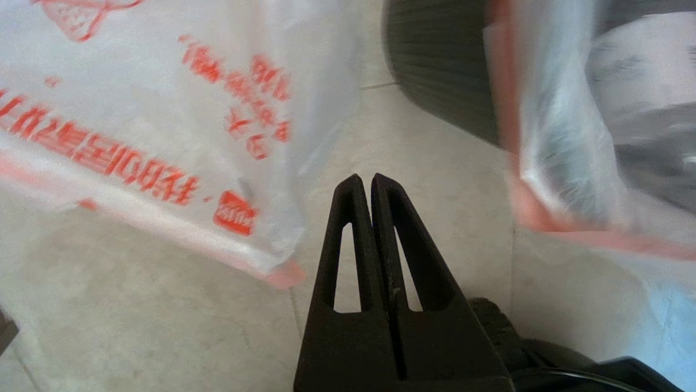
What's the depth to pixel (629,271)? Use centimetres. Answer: Approx. 60.0 cm
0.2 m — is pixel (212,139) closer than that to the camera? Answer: Nope
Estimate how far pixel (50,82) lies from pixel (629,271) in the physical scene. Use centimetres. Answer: Approx. 72.8 cm
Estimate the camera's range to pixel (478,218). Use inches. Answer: Approx. 20.7 in
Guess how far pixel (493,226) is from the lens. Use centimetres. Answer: Approx. 53.5 cm
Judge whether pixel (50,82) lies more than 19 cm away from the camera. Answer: Yep
